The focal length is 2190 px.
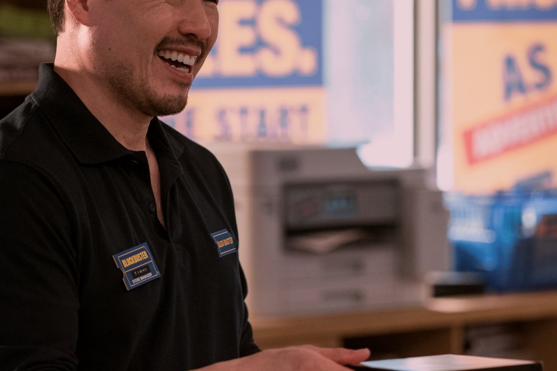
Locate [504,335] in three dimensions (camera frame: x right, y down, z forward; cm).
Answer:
(71, 47, 683)

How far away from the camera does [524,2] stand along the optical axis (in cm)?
786

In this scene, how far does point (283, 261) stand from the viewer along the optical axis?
19.6 feet

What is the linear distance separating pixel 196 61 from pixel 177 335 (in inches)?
17.9

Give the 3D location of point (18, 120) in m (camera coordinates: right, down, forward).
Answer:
(-0.34, -0.09, 2.85)

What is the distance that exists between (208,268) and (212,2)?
15.8 inches

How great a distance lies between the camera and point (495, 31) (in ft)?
25.5

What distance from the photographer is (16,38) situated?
573cm

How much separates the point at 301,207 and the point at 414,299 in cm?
54

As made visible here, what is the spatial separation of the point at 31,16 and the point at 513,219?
175cm

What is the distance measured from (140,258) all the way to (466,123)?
4.89 m

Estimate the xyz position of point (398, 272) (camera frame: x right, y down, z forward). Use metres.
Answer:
(0.34, 0.25, 6.28)

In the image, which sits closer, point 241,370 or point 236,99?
point 241,370

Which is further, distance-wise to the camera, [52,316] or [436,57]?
[436,57]

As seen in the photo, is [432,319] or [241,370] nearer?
[241,370]

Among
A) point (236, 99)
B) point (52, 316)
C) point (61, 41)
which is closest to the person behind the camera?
point (52, 316)

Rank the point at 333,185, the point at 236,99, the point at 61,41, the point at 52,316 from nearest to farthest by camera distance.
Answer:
the point at 52,316 < the point at 61,41 < the point at 333,185 < the point at 236,99

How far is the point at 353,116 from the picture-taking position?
750cm

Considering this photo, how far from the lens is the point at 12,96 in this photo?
600cm

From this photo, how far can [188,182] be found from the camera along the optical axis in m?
3.31

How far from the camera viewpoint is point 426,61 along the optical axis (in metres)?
7.59

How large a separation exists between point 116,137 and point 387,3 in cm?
454

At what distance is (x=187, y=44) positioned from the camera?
10.3 feet
